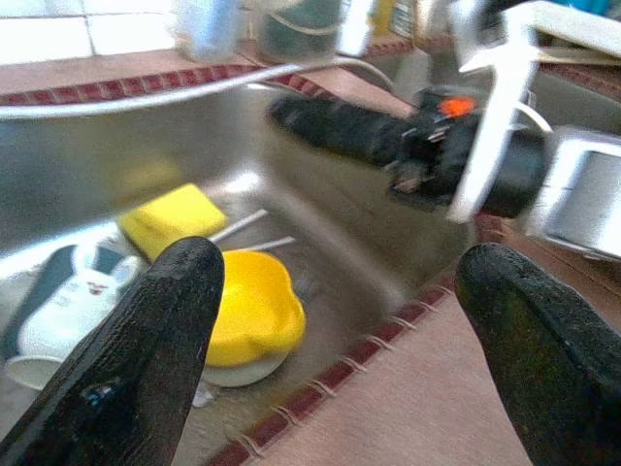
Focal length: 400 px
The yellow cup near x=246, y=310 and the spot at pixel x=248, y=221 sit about 15.7 centimetres from each other.
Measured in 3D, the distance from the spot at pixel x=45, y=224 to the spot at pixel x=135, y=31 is 21.6 centimetres.
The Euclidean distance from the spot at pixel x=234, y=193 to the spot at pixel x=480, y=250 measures 41.5 centimetres.
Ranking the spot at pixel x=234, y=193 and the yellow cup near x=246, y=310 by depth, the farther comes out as the spot at pixel x=234, y=193.
